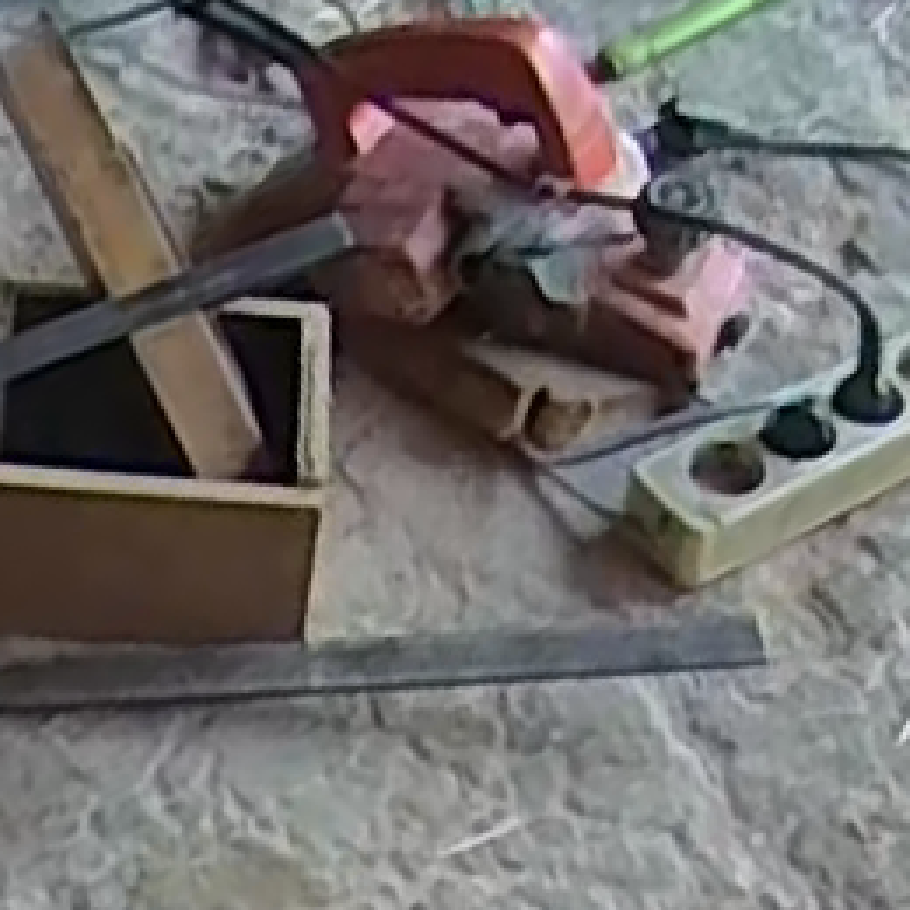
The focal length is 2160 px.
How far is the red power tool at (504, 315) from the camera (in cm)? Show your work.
Edge pixels: (372, 28), (672, 405)
Physical size across the line of sight ≈ 24.1 cm
Size in the image = √((672 − 372)² + (405 − 28)²) = 482 px
Depth = focal length × physical size / size in the image = 2160 × 24.1 / 482 = 108.0 cm
